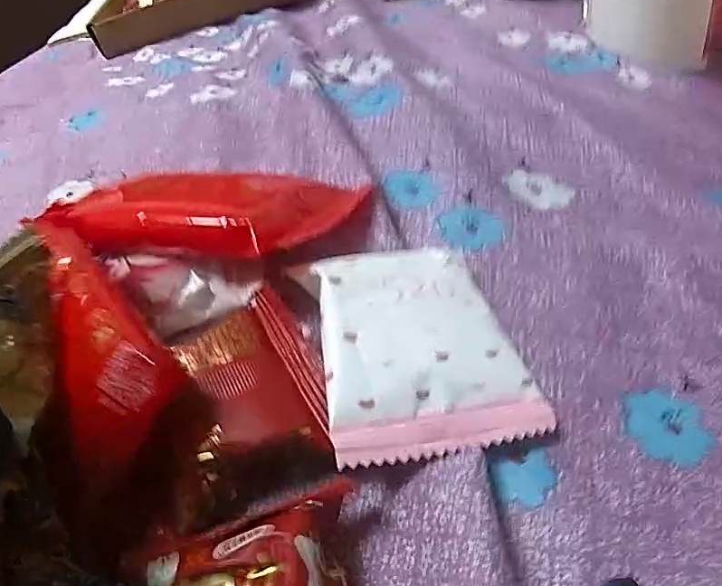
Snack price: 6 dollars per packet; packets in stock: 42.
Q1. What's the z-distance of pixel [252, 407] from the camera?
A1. Pixel [252, 407] lies at roughly 0.124 m from the camera.

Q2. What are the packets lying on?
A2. The packets are lying on a flower-patterned cloth.

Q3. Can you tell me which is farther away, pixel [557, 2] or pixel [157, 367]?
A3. Between pixel [557, 2] and pixel [157, 367], the one lying at greater depth is pixel [557, 2].

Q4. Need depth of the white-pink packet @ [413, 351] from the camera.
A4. The camera is separated from the white-pink packet @ [413, 351] by 0.135 m.

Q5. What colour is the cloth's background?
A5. The cloth's background is purple.

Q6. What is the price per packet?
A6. The price is 6 dollars per packet.

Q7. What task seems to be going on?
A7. It looks like small wrapped packets are being picked up or sorted, though the photo doesn't make the task certain.

